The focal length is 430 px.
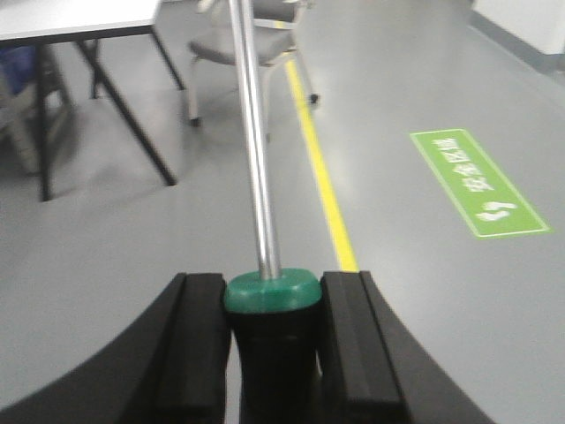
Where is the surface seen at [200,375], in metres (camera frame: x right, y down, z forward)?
(-0.013, 0.033, 0.078)

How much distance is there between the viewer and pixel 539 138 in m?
2.067

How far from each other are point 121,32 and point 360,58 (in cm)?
182.4

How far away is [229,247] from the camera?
160.4 cm

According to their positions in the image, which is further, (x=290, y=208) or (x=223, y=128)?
(x=223, y=128)

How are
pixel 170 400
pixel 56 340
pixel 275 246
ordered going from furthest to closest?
pixel 56 340
pixel 275 246
pixel 170 400

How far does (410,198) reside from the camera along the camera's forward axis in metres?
1.767

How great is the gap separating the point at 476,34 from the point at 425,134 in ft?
4.994

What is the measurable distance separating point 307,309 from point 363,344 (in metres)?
0.022

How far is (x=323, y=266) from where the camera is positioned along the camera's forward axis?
1502 mm

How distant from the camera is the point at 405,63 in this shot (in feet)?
9.210

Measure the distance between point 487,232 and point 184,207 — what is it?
117.1 cm

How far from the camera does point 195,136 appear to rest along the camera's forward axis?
7.370ft

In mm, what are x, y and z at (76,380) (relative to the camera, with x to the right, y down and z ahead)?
(-32, 30, 71)

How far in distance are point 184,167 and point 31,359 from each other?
3.283 feet

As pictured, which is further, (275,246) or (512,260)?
(512,260)

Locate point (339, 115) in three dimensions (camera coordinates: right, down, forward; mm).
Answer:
(360, -408, 2326)

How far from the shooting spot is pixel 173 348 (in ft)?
0.283

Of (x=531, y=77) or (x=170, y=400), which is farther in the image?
(x=531, y=77)

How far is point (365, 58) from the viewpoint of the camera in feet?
9.481

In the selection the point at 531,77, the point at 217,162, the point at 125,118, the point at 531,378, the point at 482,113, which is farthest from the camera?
the point at 531,77

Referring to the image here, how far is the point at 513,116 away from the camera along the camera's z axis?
2234mm

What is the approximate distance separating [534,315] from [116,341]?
151.8cm
